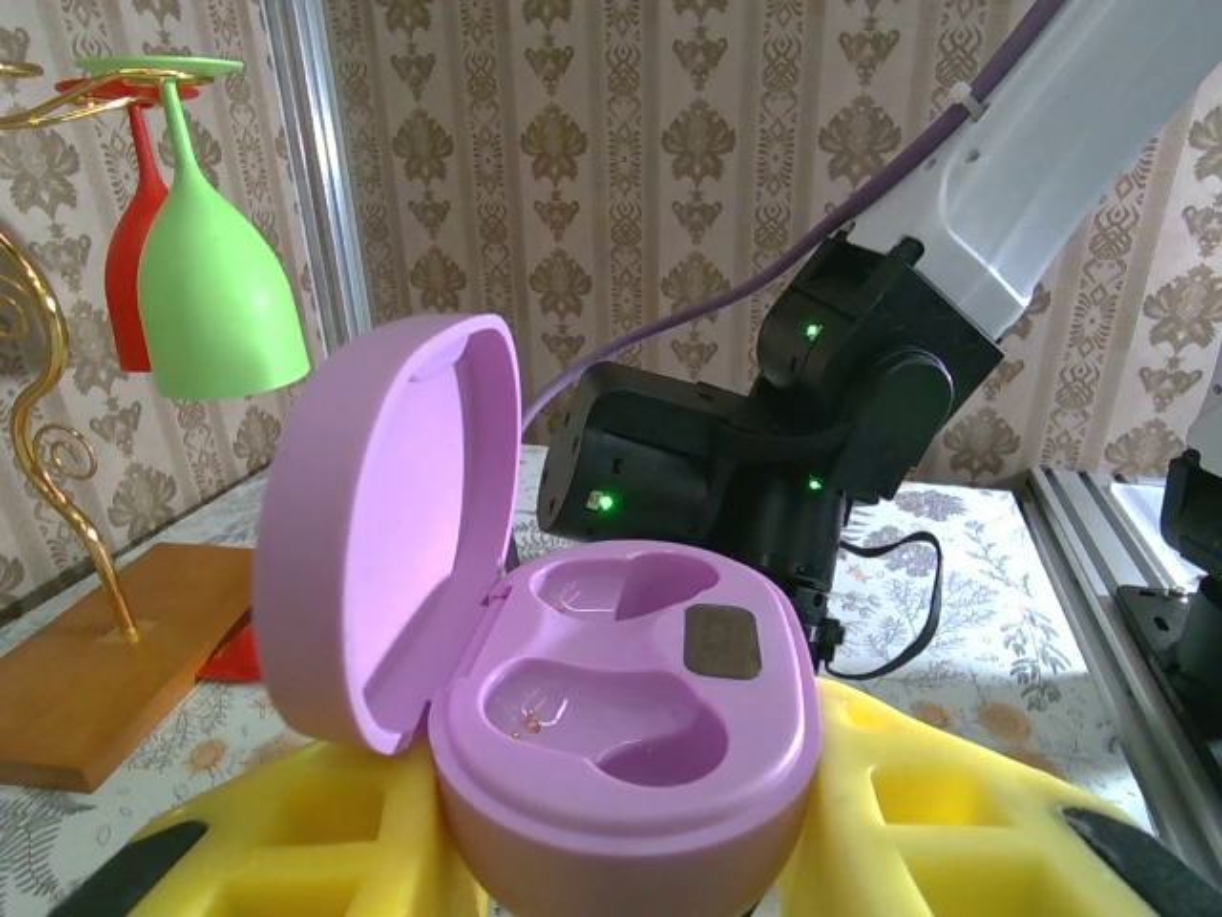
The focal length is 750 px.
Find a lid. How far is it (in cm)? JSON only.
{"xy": [388, 501], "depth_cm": 8.0}
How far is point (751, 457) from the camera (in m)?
0.28
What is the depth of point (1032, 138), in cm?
25.0
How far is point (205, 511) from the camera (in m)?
0.66
